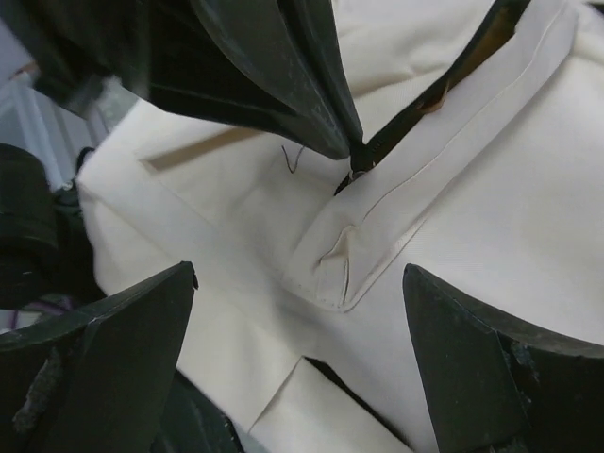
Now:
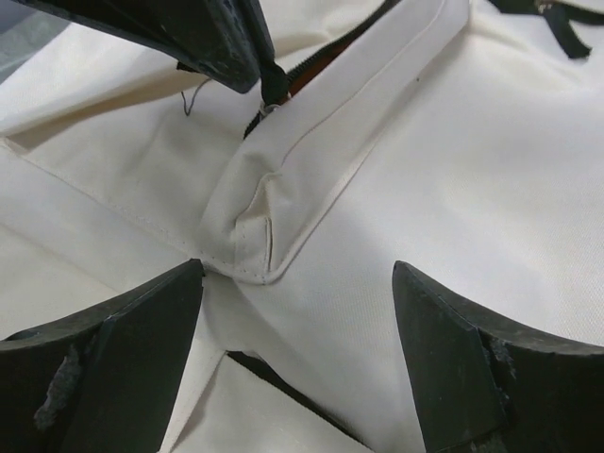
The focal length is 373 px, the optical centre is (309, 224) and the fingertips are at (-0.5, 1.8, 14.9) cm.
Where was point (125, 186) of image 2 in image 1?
[234, 215]
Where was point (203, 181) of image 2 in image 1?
[298, 222]
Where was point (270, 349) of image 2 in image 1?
[340, 360]
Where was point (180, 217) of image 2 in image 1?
[276, 248]
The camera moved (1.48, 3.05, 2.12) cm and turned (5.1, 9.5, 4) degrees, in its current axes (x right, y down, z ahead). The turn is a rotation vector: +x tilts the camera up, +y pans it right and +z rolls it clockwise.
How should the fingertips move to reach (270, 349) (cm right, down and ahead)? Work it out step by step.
In image 1: (340, 360)
Lens distortion: small
Without the rotation = (340, 360) rotated by (-5.1, -9.5, -4) degrees = (289, 398)
Disparity in y = 398 - 349 = 49 px
Pixels from centre = 398 - 224 = 174 px
Depth = (focal length · move down - pixels from centre · move ahead) / disparity = (373 · 3.05 - 174 · 2.12) / 49 = (1137.65 - 368.88) / 49 = 768.77 / 49 = 15.7 cm
Right of the camera = (x - centre x) · depth / focal length = (270 - 309) · 15.7 / 373 = -1.6 cm
Down from the camera = (y - centre y) · depth / focal length = (349 - 224) · 15.7 / 373 = 5.3 cm
From the fingertips = (right, down, depth) - fingertips = (-1.6, 5.3, 15.7) - (-0.5, 1.8, 14.9) = (-1.1, 3.5, 0.8) cm
If I closed now, would that point be between the fingertips? no
